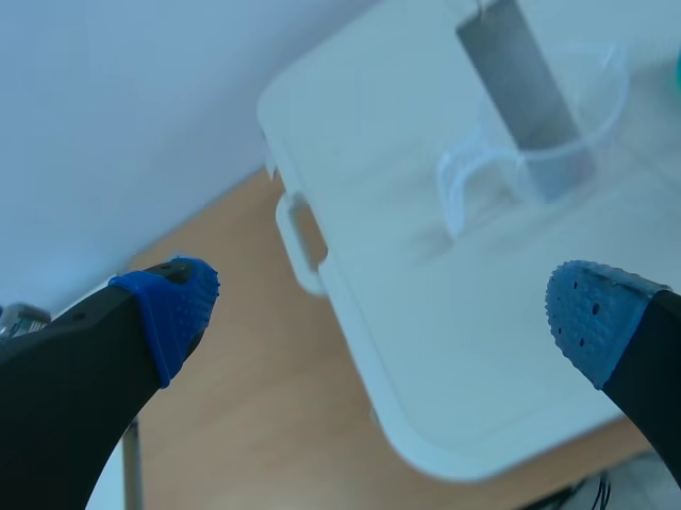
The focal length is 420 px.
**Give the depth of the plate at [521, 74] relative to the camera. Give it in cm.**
30.4 centimeters from the camera.

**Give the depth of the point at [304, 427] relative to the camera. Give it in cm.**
56.8 centimeters from the camera.

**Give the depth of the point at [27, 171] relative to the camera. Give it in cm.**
71.4 centimeters from the camera.

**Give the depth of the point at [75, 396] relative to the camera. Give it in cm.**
7.0 centimeters from the camera.

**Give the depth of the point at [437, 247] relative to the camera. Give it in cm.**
36.4 centimeters from the camera.

